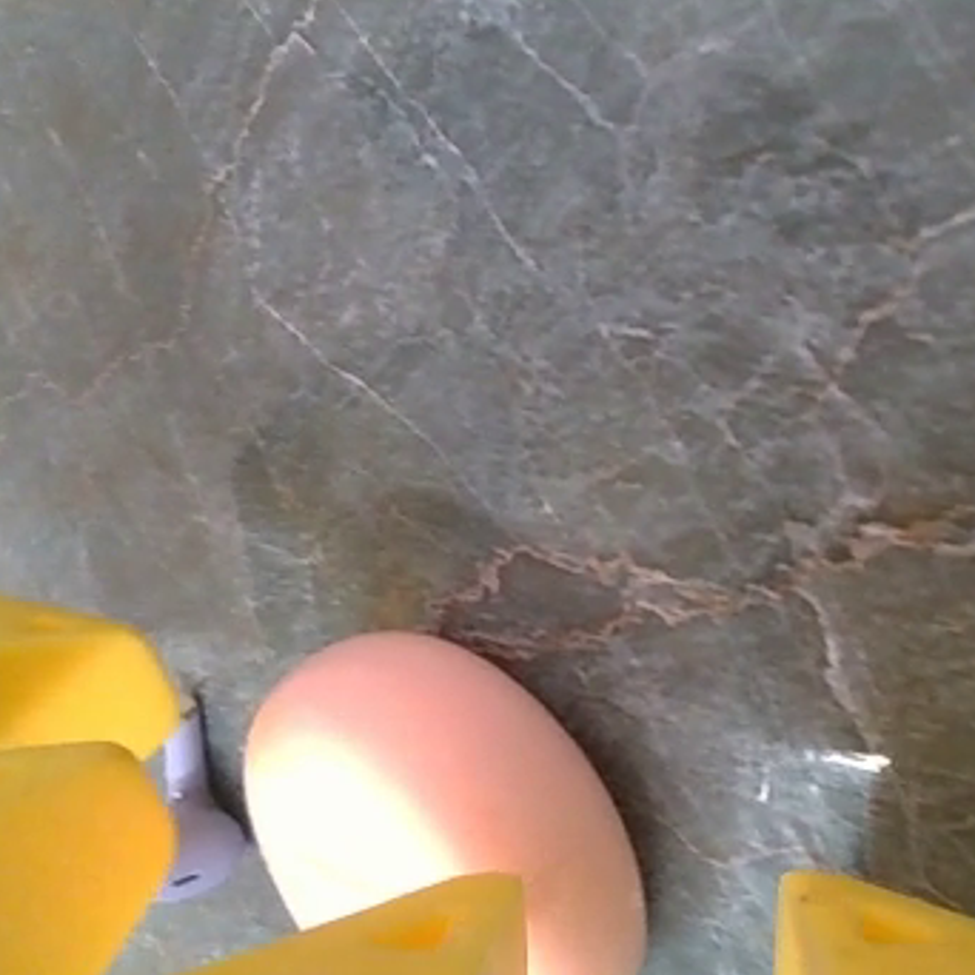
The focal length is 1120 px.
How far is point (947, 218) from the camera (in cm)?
7.0
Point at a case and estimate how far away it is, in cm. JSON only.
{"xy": [420, 796], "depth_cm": 10.1}
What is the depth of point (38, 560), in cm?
19.7
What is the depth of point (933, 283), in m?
0.072
